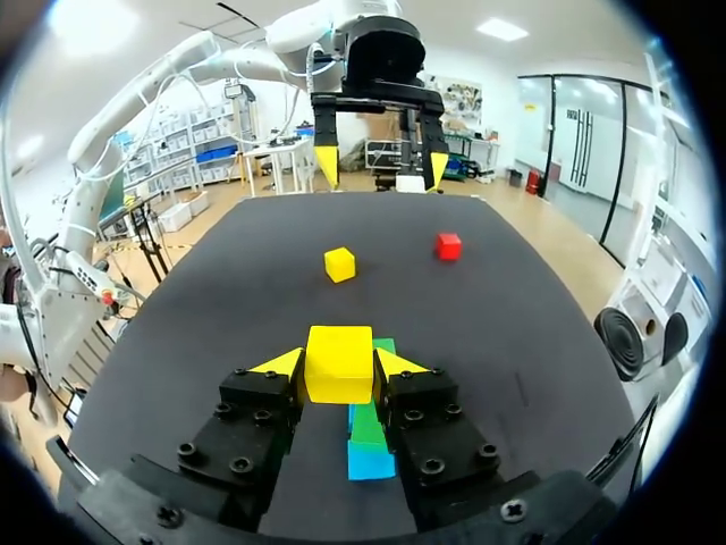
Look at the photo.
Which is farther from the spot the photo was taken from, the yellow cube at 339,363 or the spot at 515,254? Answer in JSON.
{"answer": "spot at 515,254"}
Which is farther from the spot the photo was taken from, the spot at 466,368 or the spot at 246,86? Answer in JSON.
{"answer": "spot at 246,86"}
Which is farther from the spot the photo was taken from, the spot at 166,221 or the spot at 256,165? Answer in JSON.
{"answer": "spot at 256,165"}
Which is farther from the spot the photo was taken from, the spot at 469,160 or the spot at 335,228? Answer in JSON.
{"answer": "spot at 469,160"}
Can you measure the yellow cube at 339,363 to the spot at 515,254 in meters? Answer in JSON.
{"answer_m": 0.40}
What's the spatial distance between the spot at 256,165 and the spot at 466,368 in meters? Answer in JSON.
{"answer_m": 4.23}
